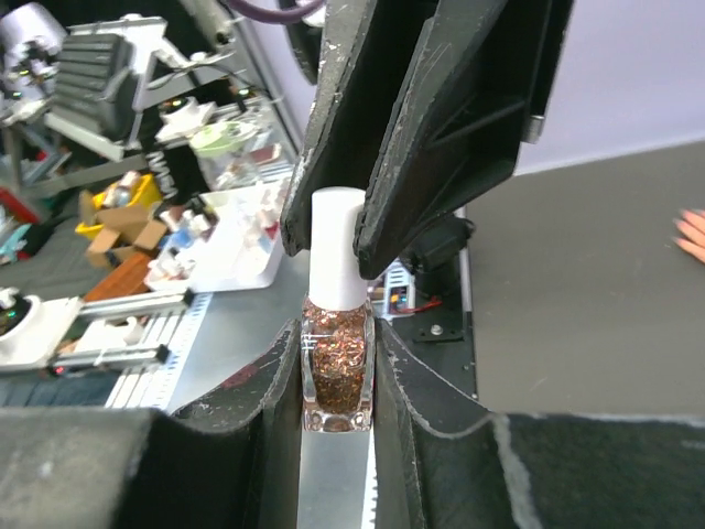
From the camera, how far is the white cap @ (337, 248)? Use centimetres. 11.2 cm
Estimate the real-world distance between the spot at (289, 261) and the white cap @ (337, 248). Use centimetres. 69.5 cm
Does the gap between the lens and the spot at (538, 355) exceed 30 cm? yep
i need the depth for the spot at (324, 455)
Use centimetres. 53.3 cm
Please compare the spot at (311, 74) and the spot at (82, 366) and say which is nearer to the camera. the spot at (311, 74)
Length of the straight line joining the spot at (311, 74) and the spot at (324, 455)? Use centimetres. 44.8 cm
